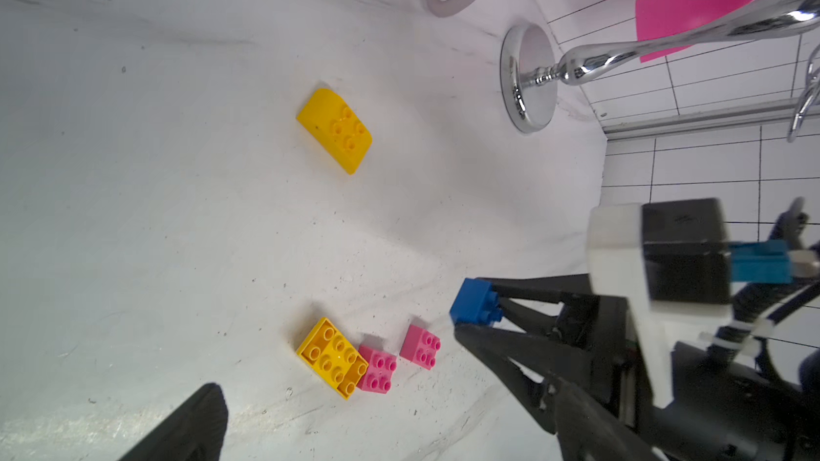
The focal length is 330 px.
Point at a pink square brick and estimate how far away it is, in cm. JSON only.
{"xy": [421, 347], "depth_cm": 33.8}
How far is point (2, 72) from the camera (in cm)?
15.3
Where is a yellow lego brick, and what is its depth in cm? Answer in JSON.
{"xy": [326, 117], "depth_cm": 25.6}
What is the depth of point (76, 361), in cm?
17.3
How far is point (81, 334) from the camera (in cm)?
17.4
